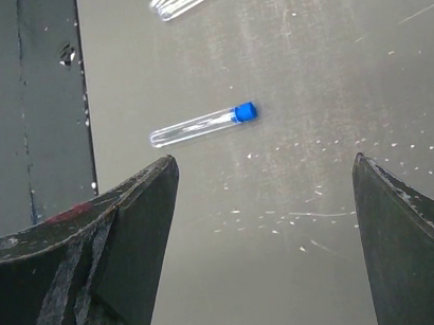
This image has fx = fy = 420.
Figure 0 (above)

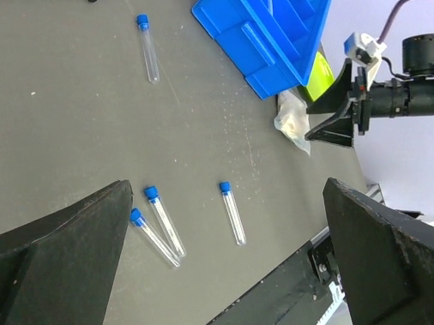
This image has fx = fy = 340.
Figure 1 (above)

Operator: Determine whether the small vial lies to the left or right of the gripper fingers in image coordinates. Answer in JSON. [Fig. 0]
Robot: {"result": "left"}
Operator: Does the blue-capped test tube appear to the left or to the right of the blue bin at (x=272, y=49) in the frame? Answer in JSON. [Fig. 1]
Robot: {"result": "left"}
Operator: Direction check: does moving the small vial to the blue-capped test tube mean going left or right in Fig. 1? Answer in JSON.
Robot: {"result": "left"}
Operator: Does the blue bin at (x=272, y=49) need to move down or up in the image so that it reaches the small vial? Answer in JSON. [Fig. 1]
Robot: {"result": "down"}
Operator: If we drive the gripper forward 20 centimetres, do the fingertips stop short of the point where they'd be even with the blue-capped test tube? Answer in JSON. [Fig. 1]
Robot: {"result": false}
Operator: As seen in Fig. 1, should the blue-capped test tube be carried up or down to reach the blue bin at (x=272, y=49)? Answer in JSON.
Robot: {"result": "up"}
